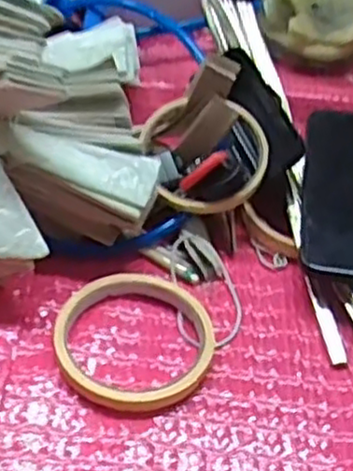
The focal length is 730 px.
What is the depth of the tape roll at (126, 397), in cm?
41.2
